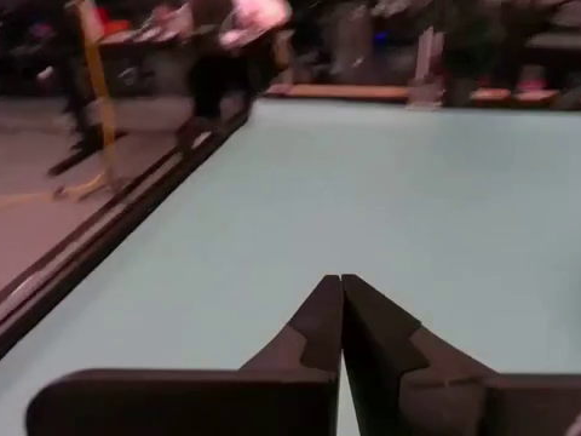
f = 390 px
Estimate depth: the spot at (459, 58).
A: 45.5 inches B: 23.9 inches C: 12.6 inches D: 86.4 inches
B: 23.9 inches
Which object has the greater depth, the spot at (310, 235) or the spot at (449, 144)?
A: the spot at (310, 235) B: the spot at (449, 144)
B: the spot at (449, 144)
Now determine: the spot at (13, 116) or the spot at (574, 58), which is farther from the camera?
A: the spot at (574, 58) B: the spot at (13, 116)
B: the spot at (13, 116)
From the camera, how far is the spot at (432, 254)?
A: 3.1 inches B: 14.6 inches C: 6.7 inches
B: 14.6 inches
